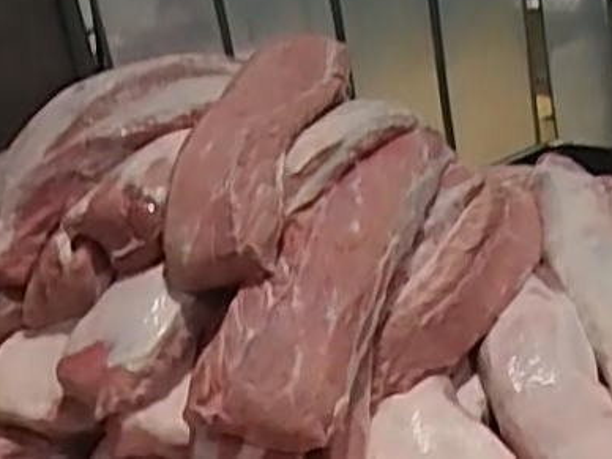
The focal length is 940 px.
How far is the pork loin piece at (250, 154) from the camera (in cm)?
105.0
